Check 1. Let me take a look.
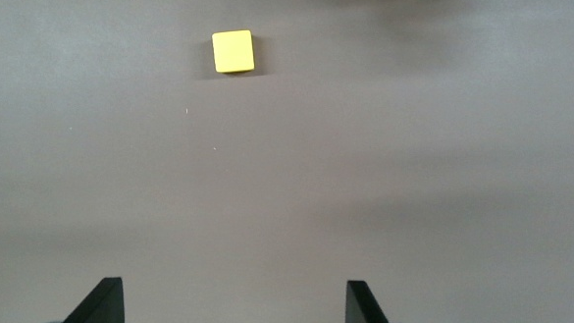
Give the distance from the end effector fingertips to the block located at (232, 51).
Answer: ~0.378 m
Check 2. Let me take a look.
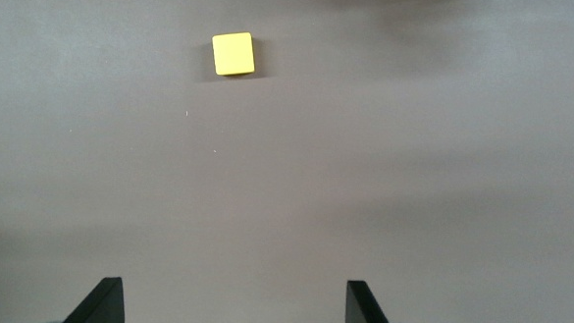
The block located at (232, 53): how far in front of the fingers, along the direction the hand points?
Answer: ~0.345 m
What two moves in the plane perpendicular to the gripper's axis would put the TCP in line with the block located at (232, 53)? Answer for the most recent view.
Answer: left: 0.025 m and up: 0.147 m
